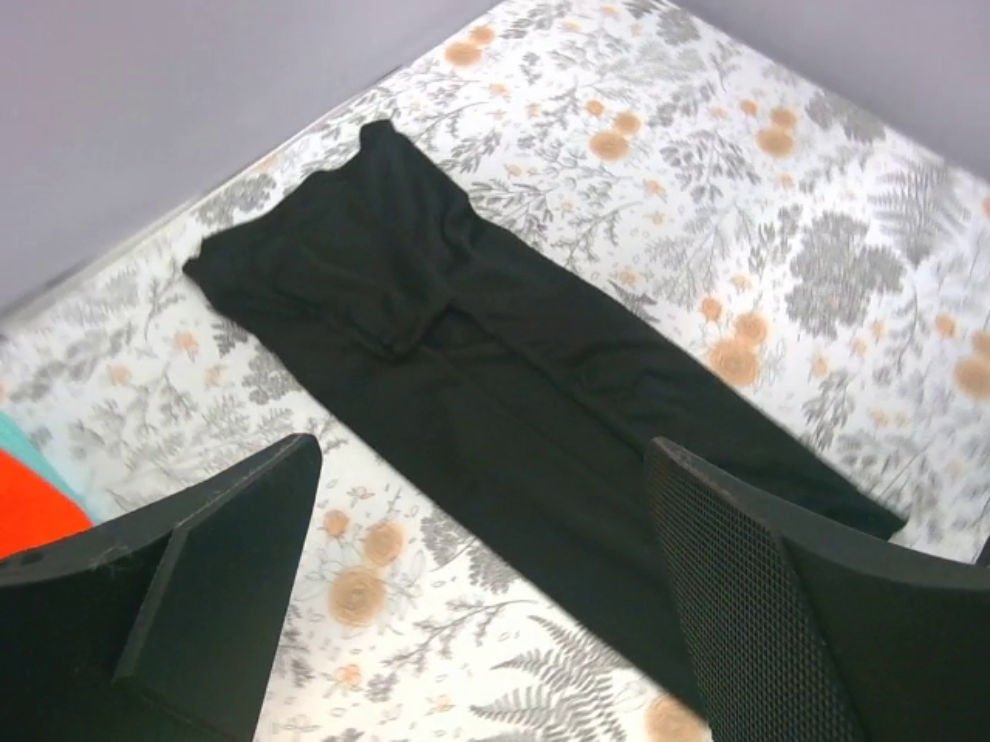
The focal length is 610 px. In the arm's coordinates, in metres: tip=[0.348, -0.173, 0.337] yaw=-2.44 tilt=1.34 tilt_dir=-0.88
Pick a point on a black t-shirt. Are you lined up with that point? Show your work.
Black t-shirt: pixel (466, 356)
Going straight down, the gripper lands at: (458, 599)
Gap right in the image ≈ 0.003 m
Gap up in the image ≈ 0.194 m
Image right, in the arm's axes = (cos(yaw), sin(yaw)) = (cos(-2.44), sin(-2.44)) = (-0.764, -0.645)
Image up, in the arm's axes = (-sin(yaw), cos(yaw)) = (0.645, -0.764)
Move = gap right · image right + gap up · image up = 0.003 · (-0.764, -0.645) + 0.194 · (0.645, -0.764) = (0.123, -0.150) m
New position = tip + move = (0.348, -0.173) + (0.123, -0.150) = (0.471, -0.323) m
Length of the move = √(0.123² + (-0.150)²) = 0.194 m
Lined up (within 0.02 m)? 0.194 ≥ 0.02, so no
